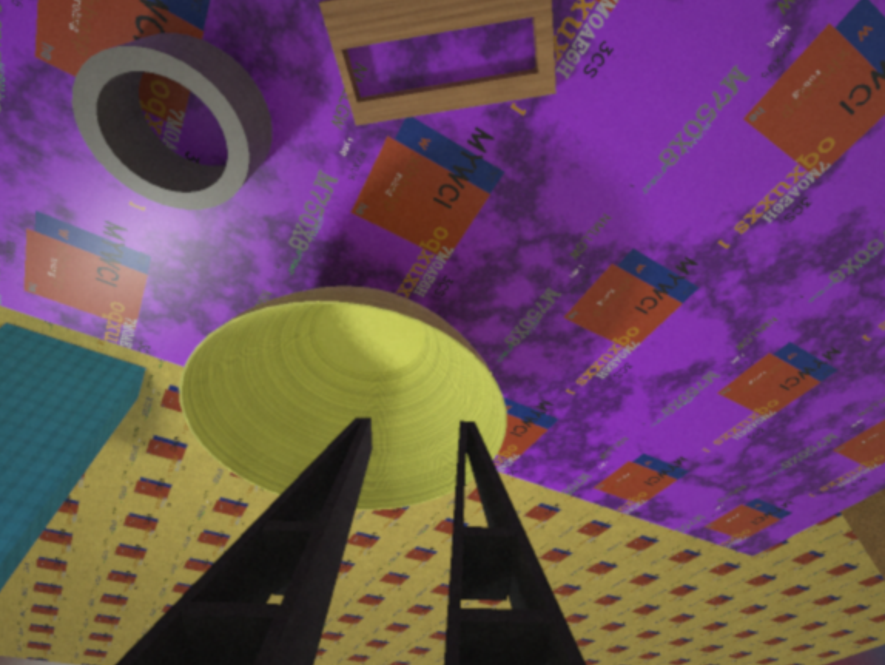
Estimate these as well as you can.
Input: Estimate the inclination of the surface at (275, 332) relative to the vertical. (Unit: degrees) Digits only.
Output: 38
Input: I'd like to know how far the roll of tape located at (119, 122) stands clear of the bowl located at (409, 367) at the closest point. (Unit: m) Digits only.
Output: 0.073
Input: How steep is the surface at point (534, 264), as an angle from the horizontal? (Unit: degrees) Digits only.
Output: 0
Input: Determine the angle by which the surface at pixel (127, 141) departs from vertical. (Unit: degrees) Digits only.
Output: 0
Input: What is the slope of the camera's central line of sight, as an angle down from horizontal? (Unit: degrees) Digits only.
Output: 49
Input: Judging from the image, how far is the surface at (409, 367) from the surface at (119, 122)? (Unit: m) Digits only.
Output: 0.304
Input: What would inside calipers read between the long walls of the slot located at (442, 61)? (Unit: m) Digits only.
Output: 0.033
